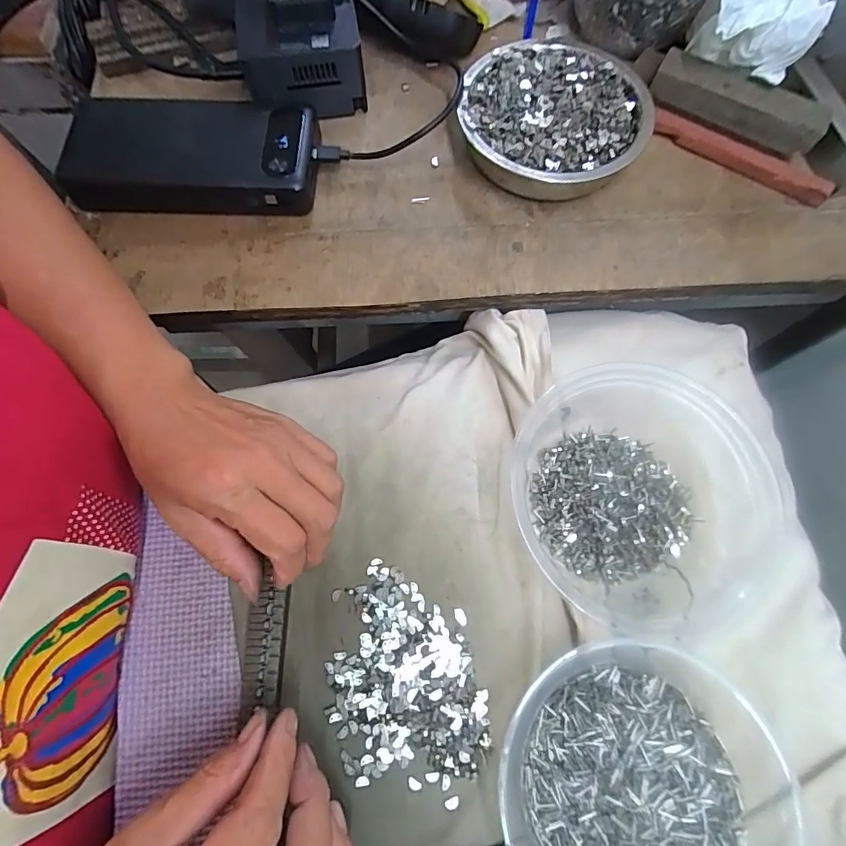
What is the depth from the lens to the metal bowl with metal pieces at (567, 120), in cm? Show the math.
Edge pixels: (457, 120), (655, 120)
Physical size across the view ~ 13.0 cm
Size in the image = 655 - 457 = 198 px
Focal length ~ 460 px
Depth = focal length * physical size / size in the image = 460 * 13.0 / 198 = 30.2 cm
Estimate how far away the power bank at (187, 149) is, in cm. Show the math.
Edge pixels: (60, 156), (317, 164)
Physical size across the view ~ 16.5 cm
Size in the image = sqrt((317 - 60)**2 + (164 - 156)**2) = 257 px
Depth = focal length * physical size / size in the image = 460 * 16.5 / 257 = 29.5 cm
